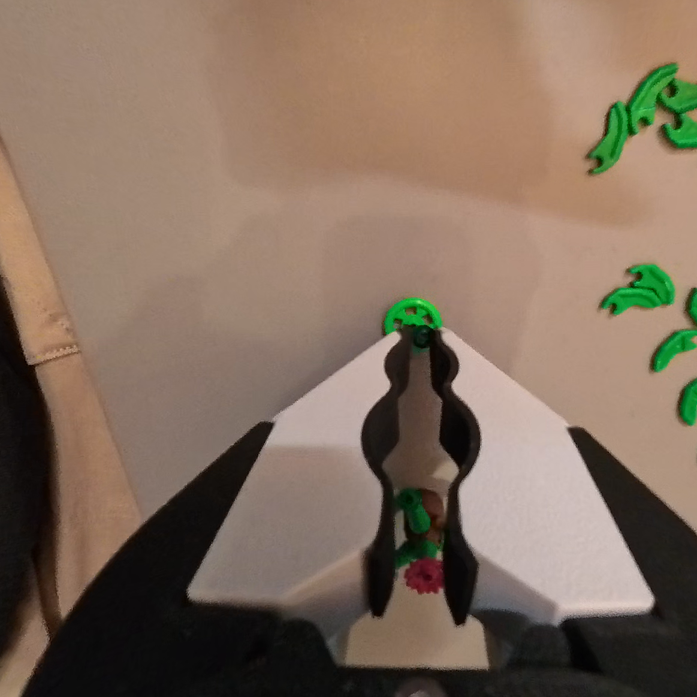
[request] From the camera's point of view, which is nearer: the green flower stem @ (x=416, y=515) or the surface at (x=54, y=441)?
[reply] the green flower stem @ (x=416, y=515)
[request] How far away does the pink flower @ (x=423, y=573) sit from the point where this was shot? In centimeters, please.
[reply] ~15.2 cm
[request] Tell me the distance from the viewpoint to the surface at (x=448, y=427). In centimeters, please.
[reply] ~10.4 cm
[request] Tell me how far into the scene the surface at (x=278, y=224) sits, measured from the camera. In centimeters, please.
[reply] ~15.7 cm
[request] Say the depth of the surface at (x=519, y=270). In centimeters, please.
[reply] ~15.1 cm
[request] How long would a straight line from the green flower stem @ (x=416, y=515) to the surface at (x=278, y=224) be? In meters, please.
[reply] ~0.105 m
